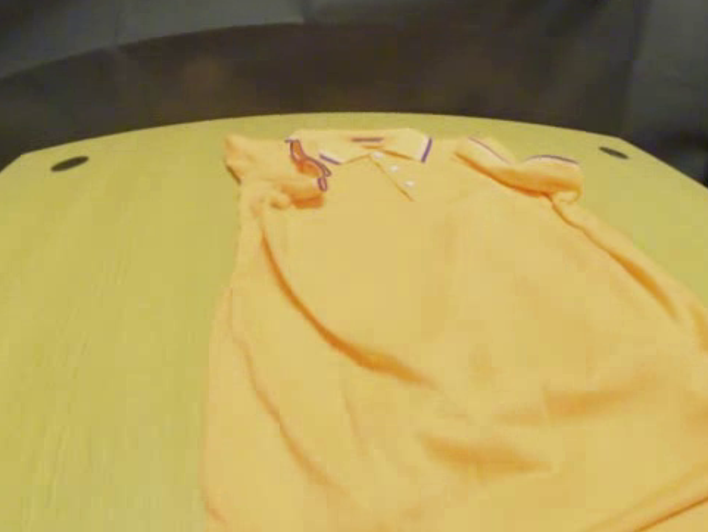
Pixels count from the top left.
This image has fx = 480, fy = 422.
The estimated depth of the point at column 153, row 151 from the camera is 62.0 centimeters.
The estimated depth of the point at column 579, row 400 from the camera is 22.7 centimeters.
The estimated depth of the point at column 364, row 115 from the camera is 80.2 centimeters.
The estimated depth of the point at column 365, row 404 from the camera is 22.3 centimeters.
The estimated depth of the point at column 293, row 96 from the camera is 78.3 centimeters.
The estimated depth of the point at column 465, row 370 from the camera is 24.4 centimeters.
